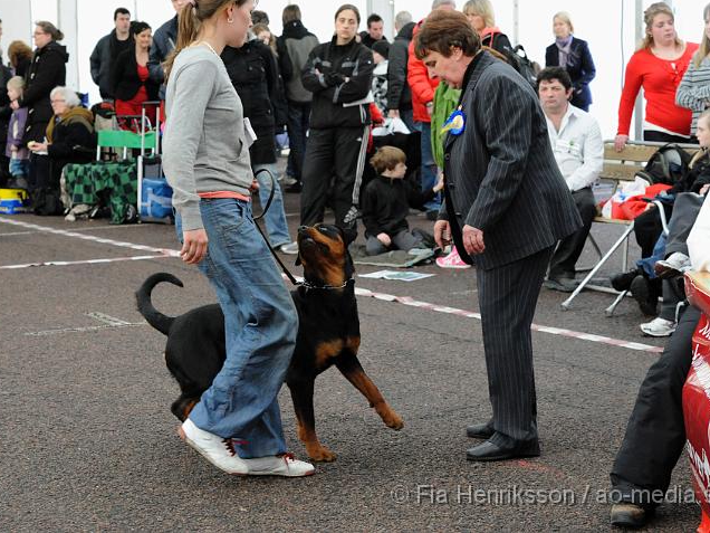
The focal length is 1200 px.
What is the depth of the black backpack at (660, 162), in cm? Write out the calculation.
Opposite edges: (679, 145), (649, 184)
Physical size: about 32.7 cm
Apparent size = sqrt((679 - 649)^2 + (184 - 145)^2) = 49 px
Depth = focal length * physical size / apparent size = 1200 * 32.7 / 49 = 800.8 cm
